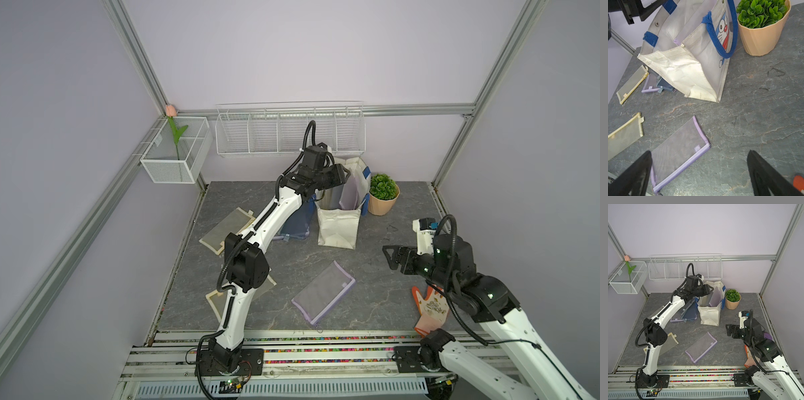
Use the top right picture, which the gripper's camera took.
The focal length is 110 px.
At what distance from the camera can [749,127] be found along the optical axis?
1.088ft

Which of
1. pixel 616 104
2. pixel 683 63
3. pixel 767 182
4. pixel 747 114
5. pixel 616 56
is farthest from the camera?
pixel 616 56

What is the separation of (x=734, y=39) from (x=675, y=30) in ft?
0.698

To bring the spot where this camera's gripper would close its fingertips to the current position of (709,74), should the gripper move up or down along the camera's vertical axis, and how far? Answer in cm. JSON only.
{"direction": "up", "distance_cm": 11.0}

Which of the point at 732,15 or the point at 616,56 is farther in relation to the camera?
the point at 616,56

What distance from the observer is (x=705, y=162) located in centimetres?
33.3

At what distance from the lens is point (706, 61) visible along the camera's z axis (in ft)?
0.926

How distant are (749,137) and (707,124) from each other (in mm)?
129

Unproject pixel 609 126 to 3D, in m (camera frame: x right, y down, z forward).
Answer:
(-0.506, 0.139, 0.548)

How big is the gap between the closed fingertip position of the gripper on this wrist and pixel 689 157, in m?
0.292

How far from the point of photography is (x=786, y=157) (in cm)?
28.0

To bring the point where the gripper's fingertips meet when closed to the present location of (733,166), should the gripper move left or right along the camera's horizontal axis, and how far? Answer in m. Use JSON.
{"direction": "right", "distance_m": 0.079}

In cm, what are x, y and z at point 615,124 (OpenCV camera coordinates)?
(-46.1, 12.7, 53.6)

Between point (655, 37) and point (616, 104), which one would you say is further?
point (616, 104)

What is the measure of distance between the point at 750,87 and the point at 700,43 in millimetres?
223

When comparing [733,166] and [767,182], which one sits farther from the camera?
[733,166]

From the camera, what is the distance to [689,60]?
0.249 meters

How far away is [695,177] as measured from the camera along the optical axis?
326 mm

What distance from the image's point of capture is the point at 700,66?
26.0 cm

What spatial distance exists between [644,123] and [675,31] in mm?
375

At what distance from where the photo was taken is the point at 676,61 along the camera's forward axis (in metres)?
0.269

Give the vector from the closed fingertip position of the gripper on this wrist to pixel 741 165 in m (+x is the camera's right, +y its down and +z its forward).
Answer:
(0.098, 0.118, 0.207)

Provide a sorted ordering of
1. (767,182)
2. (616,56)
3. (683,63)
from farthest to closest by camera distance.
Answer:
(616,56)
(683,63)
(767,182)

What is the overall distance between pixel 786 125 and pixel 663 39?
43.7 centimetres

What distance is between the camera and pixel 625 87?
62.3 cm

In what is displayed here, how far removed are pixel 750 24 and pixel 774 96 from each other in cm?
21.0

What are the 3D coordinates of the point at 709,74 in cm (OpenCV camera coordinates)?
(0.9, -6.3, 30.8)
